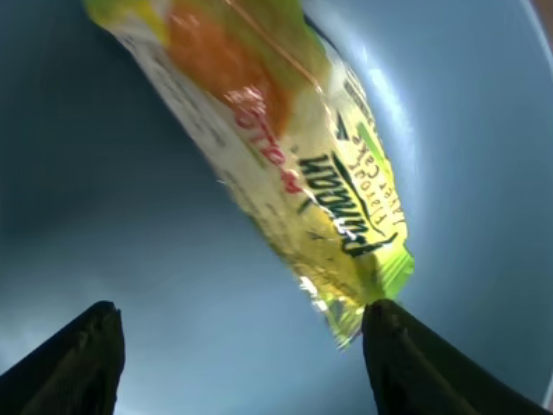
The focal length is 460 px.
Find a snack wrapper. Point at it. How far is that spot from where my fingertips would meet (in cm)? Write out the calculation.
Where the fingertips would meet: at (235, 325), depth ≈ 9.5 cm
Snack wrapper: at (194, 0), depth ≈ 10.8 cm
Ahead = object depth - fingertip depth = 10.8 - 9.5 = 1.3 cm
Right of the fingertips ≈ -1.0 cm
Down from the fingertips ≈ -7.3 cm
Total distance = sqrt(ahead^2 + right^2 + down^2) = sqrt(1.3^2 + (-1.0)^2 + (-7.3)^2) = 7.5 cm
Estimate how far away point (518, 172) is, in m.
0.14
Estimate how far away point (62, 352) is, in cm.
7.1
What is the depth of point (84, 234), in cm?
12.3
